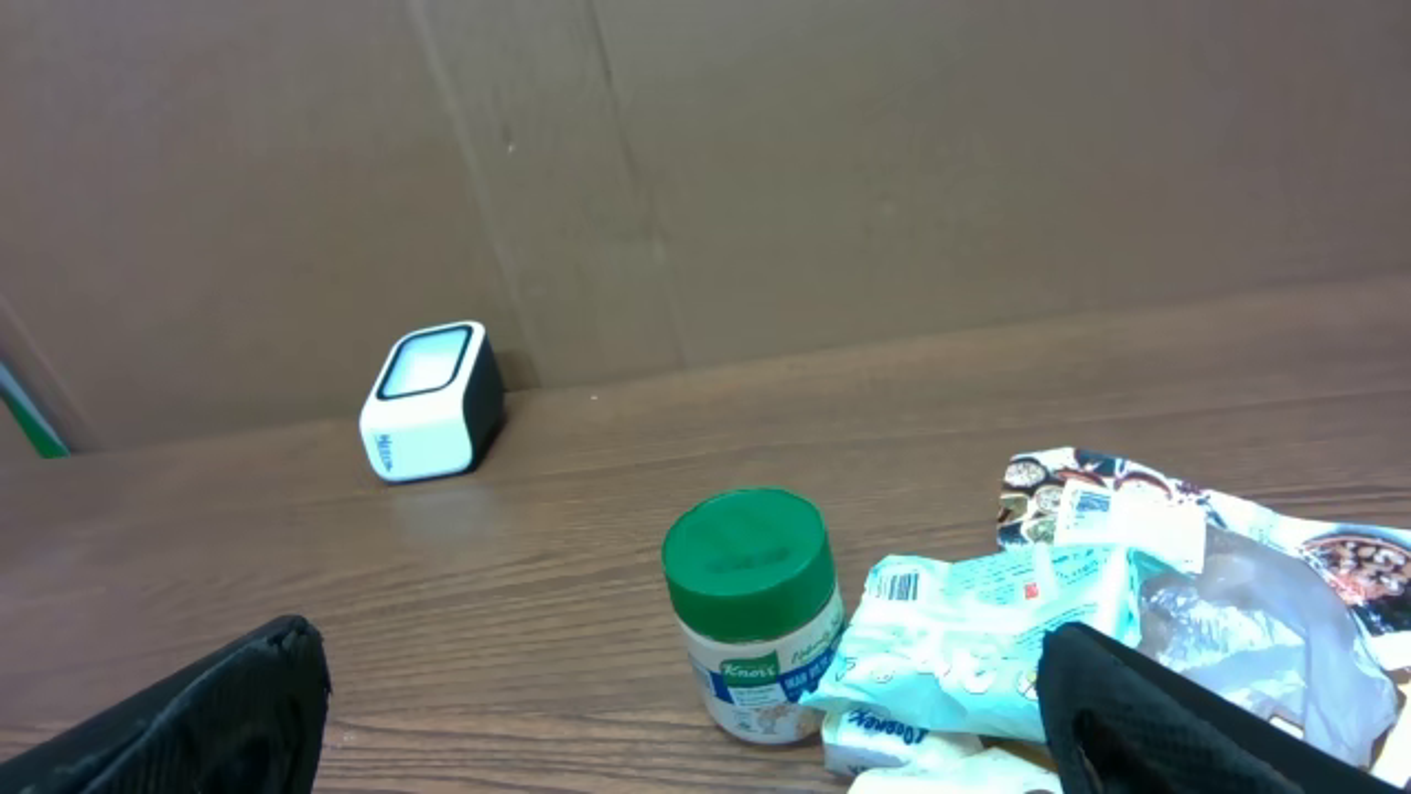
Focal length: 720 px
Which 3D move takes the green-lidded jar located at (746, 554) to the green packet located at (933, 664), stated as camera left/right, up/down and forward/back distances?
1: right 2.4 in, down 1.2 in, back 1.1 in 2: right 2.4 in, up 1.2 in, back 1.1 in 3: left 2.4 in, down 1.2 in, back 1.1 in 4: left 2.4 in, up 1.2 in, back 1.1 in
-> 1
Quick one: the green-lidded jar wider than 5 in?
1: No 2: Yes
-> 1
